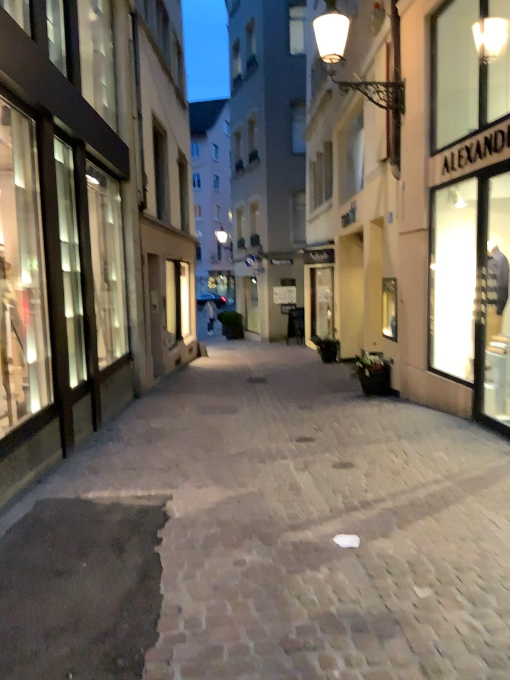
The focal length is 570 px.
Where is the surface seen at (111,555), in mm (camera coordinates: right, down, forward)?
(-766, 1198, 3043)

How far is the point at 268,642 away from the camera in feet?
7.37

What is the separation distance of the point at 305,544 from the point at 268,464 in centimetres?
163

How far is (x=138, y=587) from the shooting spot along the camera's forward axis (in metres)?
2.70

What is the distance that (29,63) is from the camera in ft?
13.4

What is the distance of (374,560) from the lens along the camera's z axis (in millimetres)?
2926

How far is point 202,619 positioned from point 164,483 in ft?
6.40

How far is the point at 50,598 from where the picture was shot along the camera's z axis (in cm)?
261

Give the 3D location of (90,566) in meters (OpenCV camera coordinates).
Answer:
(-0.85, 1.21, 2.92)

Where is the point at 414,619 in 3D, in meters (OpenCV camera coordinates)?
(0.68, 1.21, 2.39)

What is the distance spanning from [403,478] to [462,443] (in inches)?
40.3

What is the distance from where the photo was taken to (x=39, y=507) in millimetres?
3791

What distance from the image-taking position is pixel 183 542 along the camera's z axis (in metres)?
3.19

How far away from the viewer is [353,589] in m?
2.63

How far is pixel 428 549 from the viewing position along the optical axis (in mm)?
3045
